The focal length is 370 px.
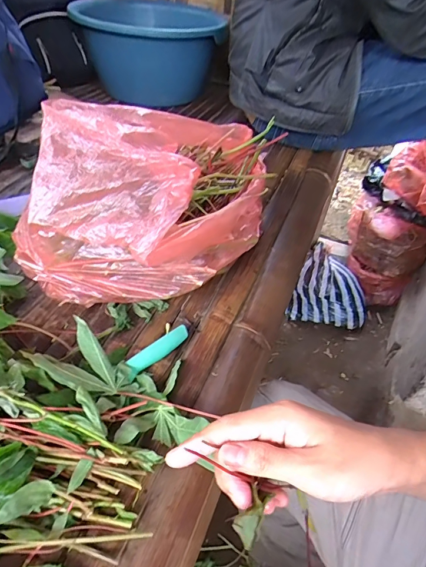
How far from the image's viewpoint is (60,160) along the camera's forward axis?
1.237ft

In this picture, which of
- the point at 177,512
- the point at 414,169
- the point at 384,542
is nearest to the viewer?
the point at 177,512

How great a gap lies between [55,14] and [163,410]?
1.005 m

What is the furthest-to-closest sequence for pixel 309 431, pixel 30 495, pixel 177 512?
1. pixel 177 512
2. pixel 30 495
3. pixel 309 431

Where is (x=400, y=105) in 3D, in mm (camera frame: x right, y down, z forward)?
(360, -338, 755)

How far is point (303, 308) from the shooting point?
4.349ft

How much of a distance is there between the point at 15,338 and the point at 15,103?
20.52 inches

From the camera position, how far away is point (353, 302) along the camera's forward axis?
131.4cm

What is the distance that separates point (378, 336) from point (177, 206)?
1.143 meters

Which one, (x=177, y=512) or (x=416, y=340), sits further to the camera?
(x=416, y=340)

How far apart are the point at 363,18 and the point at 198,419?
0.733 meters

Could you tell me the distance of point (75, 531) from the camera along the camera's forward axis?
29.7 cm

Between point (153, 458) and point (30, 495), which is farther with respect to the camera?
point (153, 458)

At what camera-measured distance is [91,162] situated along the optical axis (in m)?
0.372

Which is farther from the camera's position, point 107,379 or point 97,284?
point 97,284

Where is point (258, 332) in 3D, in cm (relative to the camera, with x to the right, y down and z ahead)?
(5.9, 6.5, 48.8)

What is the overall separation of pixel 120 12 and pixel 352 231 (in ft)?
3.115

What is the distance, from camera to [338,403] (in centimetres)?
107.5

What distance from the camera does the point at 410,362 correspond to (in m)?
1.040

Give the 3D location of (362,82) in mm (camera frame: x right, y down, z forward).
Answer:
(277, -371, 736)

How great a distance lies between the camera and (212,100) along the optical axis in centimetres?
106.2

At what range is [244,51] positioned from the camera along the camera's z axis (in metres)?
0.779

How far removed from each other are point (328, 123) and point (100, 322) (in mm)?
596
